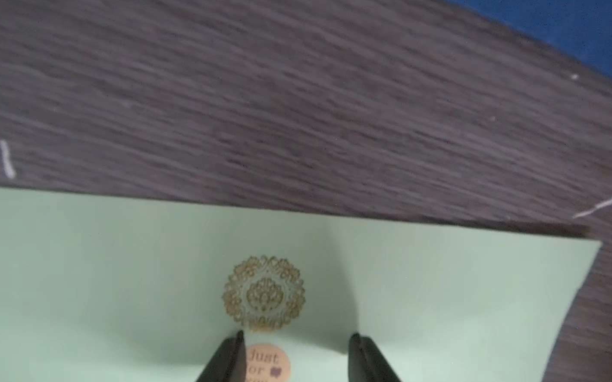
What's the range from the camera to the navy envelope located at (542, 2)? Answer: 8.5 cm
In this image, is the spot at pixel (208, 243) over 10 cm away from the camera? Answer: no
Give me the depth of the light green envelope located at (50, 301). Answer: 8.2 cm
